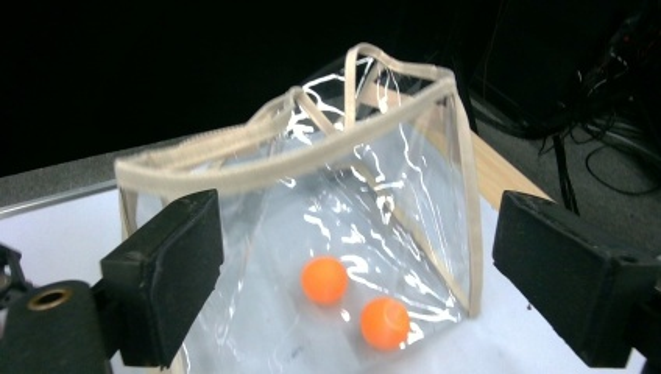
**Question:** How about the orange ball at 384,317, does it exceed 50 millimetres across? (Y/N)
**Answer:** N

